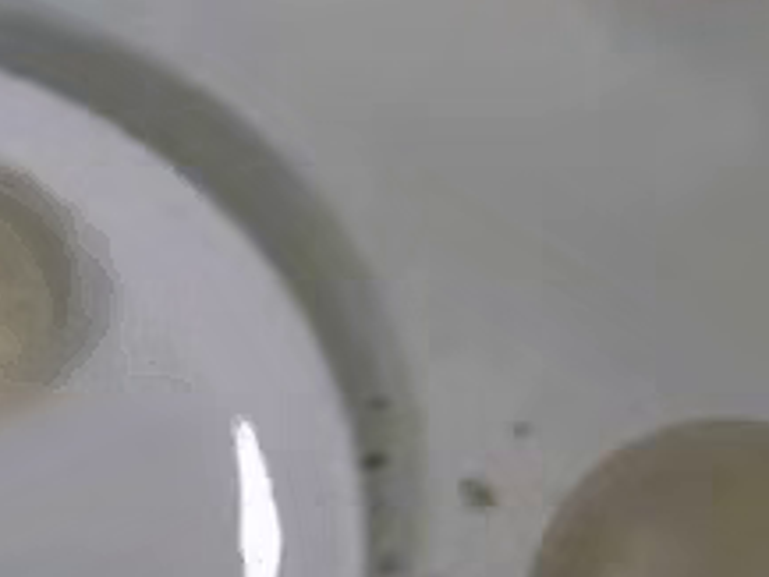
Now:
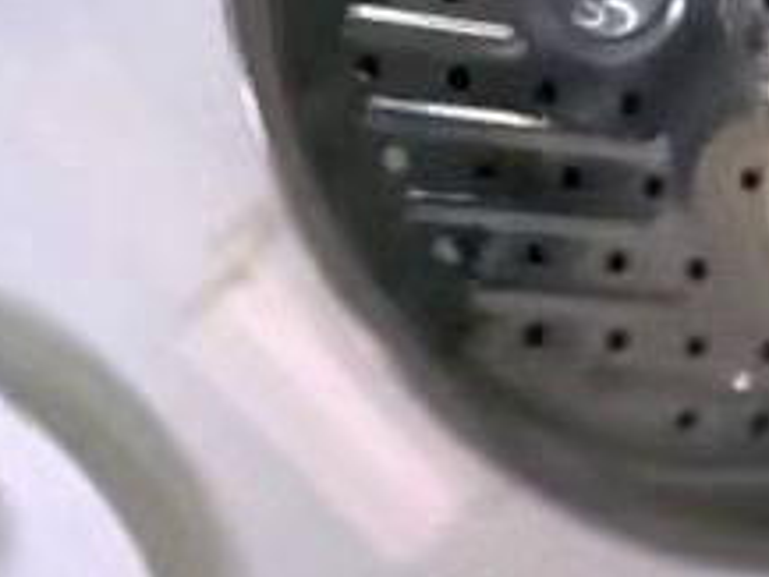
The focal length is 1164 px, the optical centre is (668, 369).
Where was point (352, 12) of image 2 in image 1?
out of view
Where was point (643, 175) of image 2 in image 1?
out of view
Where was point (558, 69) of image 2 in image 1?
out of view
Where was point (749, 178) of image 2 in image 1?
out of view
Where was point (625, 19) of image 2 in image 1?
out of view
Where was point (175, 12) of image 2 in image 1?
out of view
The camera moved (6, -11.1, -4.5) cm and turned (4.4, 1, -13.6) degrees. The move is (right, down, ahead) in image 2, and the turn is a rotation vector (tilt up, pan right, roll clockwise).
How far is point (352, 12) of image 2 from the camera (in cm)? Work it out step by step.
Same point in image 1: out of view, so can't triangulate
Estimated depth ~ 30.8 cm
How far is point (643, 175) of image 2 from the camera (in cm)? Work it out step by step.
Same point in image 1: out of view, so can't triangulate
Estimated depth ~ 33.8 cm
